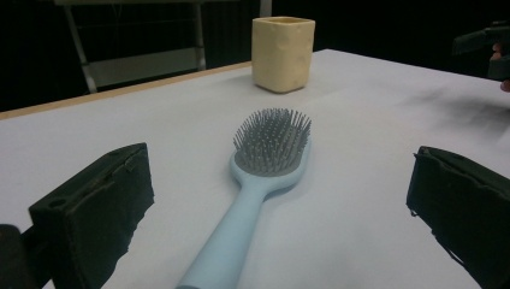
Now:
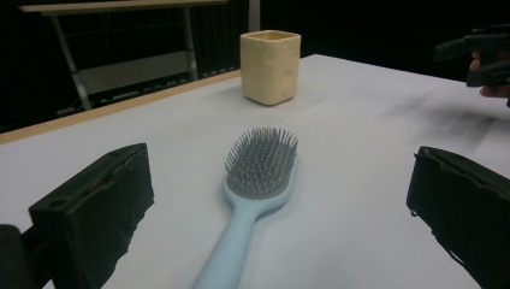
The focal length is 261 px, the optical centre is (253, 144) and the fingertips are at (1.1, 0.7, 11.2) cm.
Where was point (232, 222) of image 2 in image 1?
[238, 199]
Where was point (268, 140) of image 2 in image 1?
[280, 118]
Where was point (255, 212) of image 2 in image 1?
[264, 190]
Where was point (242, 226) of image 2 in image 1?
[250, 203]
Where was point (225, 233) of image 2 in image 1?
[231, 208]
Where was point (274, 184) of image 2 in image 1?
[285, 162]
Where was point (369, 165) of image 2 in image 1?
[385, 152]
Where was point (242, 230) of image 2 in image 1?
[250, 206]
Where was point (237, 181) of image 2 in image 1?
[246, 156]
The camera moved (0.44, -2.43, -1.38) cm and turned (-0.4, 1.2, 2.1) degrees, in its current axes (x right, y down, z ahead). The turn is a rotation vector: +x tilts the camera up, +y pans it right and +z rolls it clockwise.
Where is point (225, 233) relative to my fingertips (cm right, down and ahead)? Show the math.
In image 1: (231, 208)
Lens distortion: small
With the camera's turn undone = (231, 208) rotated by (0.4, -1.2, -2.1) degrees = (228, 207)
Disparity in y = 207 - 233 = -26 px
Pixels from centre = 207 - 144 = 63 px
Depth = (focal length * move down - pixels from centre * move ahead) / disparity = (261 * (-2.43) - 63 * (-1.38)) / (-26) = (-634.23 - (-86.94)) / (-26) = -547.29 / (-26) = 21.0 cm
Right of the camera = (x - centre x) * depth / focal length = (225 - 253) * 21.0 / 261 = -2.3 cm
Down from the camera = (y - centre y) * depth / focal length = (233 - 144) * 21.0 / 261 = 7.2 cm
From the fingertips = (right, down, depth) - fingertips = (-2.3, 7.2, 21.0) - (1.1, 0.7, 11.2) = (-3.4, 6.5, 9.8) cm
Between the fingers? no
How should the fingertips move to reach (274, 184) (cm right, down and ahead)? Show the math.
In image 1: (285, 162)
Lens distortion: small
With the camera's turn undone = (285, 162) rotated by (0.4, -1.2, -2.1) degrees = (280, 159)
Disparity in y = 159 - 184 = -25 px
Pixels from centre = 159 - 144 = 15 px
Depth = (focal length * move down - pixels from centre * move ahead) / disparity = (261 * (-2.43) - 15 * (-1.38)) / (-25) = (-634.23 - (-20.7)) / (-25) = -613.53 / (-25) = 24.5 cm
Right of the camera = (x - centre x) * depth / focal length = (274 - 253) * 24.5 / 261 = 2.0 cm
Down from the camera = (y - centre y) * depth / focal length = (184 - 144) * 24.5 / 261 = 3.8 cm
From the fingertips = (right, down, depth) - fingertips = (2.0, 3.8, 24.5) - (1.1, 0.7, 11.2) = (0.9, 3.1, 13.3) cm
Between the fingers? no
